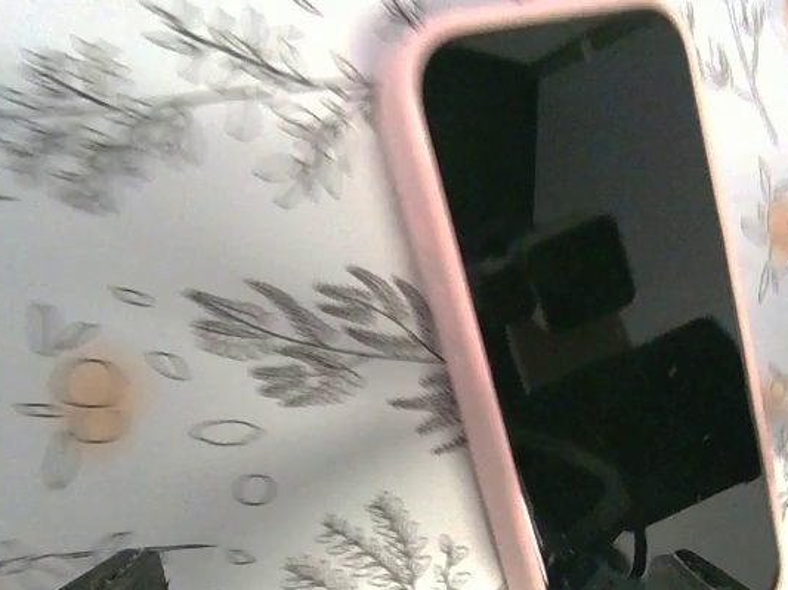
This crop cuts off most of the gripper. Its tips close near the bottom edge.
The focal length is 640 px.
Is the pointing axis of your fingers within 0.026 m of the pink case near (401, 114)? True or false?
false
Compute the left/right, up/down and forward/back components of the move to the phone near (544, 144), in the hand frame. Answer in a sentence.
Head 0.026 m right, 0.056 m up and 0.056 m forward.
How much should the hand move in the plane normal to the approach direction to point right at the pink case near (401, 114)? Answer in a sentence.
The in-plane displacement from the gripper axis to the pink case near (401, 114) amounts to 0.002 m left and 0.062 m up.
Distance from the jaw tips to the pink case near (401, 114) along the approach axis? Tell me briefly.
0.047 m more.
